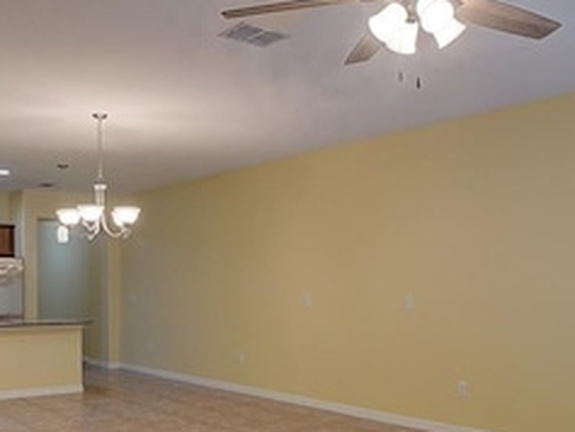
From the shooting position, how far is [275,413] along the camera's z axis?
6.81 m

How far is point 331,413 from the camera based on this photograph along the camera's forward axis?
22.5 feet

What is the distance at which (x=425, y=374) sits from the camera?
6.13 metres

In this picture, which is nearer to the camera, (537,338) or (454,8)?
(454,8)

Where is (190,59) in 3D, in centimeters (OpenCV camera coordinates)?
(-62, -96, 442)

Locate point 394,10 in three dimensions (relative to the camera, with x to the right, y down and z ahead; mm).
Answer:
(397, -767, 2782)

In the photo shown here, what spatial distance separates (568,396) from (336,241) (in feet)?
9.10

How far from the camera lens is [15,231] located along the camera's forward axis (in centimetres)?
970

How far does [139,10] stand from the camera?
3653 mm

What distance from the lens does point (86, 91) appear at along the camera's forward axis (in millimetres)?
5048

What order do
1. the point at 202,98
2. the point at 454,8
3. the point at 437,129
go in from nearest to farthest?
1. the point at 454,8
2. the point at 202,98
3. the point at 437,129

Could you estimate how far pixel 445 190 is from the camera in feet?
20.2

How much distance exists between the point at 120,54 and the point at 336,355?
3954 mm

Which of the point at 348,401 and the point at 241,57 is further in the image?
the point at 348,401

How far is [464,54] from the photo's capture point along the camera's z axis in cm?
449

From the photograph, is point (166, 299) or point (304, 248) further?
point (166, 299)

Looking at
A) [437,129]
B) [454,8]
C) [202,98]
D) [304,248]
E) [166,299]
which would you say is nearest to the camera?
[454,8]

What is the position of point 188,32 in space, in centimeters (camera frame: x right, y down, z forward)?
(-57, -101, 398)

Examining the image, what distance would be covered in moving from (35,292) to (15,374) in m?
2.03

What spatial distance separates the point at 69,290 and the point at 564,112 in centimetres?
862

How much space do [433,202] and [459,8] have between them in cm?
342

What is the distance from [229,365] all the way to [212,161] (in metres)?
2.51

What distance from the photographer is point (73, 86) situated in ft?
16.1
